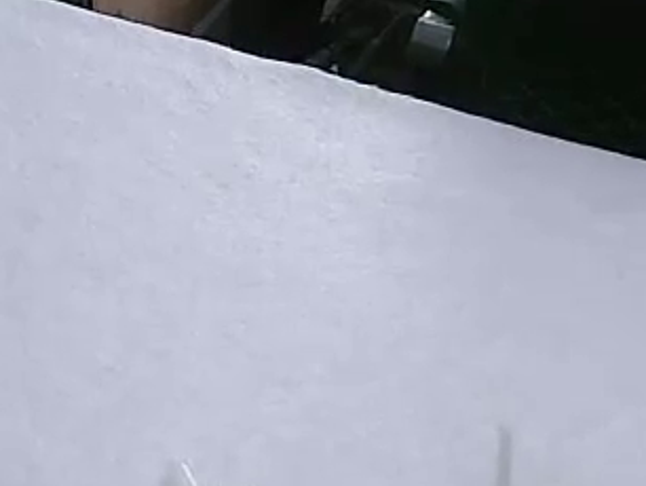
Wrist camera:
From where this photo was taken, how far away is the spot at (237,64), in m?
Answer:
0.462m.
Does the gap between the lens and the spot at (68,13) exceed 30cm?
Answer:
Yes.
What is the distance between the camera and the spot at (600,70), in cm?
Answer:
66.4cm.
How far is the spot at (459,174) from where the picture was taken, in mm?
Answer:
420mm.
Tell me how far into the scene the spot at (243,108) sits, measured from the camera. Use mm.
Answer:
435mm.
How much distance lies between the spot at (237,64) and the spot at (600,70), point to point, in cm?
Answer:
30.6cm.
